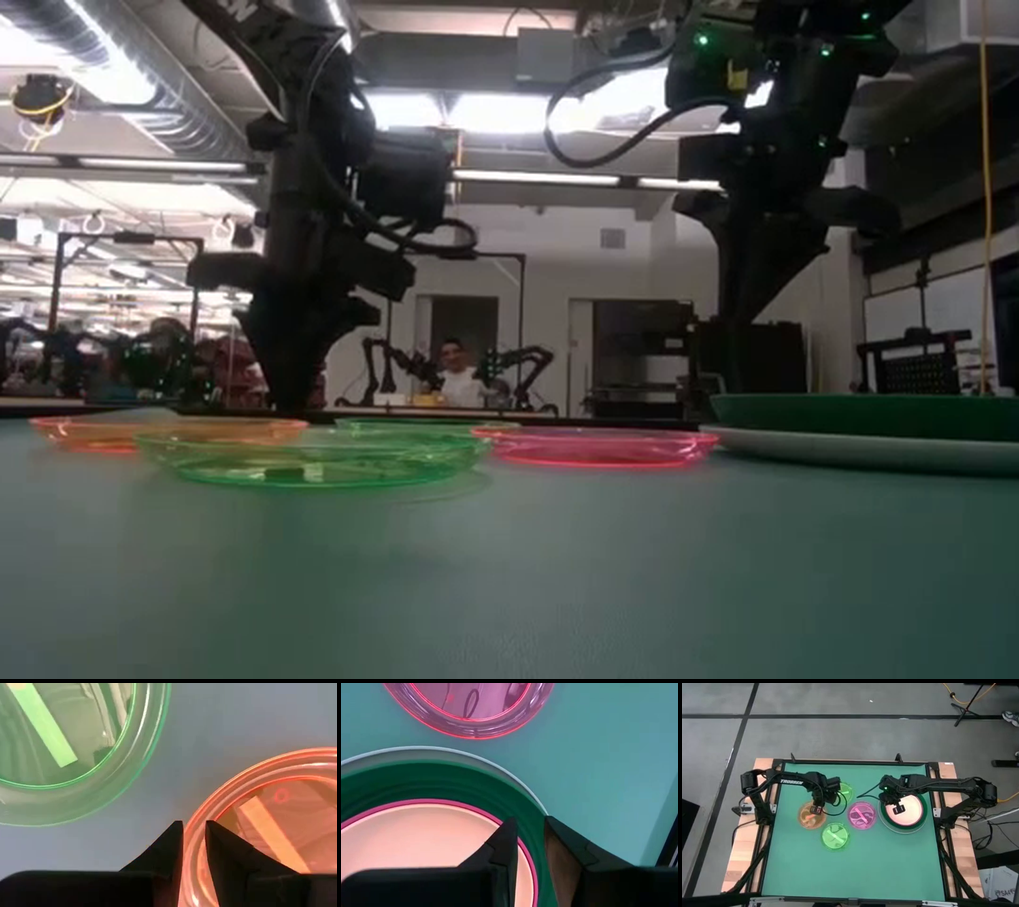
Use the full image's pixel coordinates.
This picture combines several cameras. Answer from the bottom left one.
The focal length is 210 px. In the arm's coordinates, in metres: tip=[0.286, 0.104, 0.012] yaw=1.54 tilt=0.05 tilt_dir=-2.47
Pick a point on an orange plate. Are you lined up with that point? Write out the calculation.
Orange plate: pixel (302, 803)
Where the gripper would land: (191, 810)
Error right in the picture: about 0.067 m
Error up in the picture: about 0.006 m
Picture right, in the arm's axes = (cos(yaw), sin(yaw)) = (cos(1.54), sin(1.54)) = (0.031, 1.000)
Picture up, in the arm's axes = (-sin(yaw), cos(yaw)) = (-1.000, 0.031)
Move = error right * picture right + error up * picture up = 0.067 * (0.031, 1.000) + 0.006 * (-1.000, 0.031) = (-0.004, 0.067) m
Goal = tip + move = (0.286, 0.104) + (-0.004, 0.067) = (0.282, 0.171) m
Distance to move = sqrt((-0.004)^2 + 0.067^2) = 0.067 m
Lined up (within 0.02 m)? 0.067 >= 0.02, so no
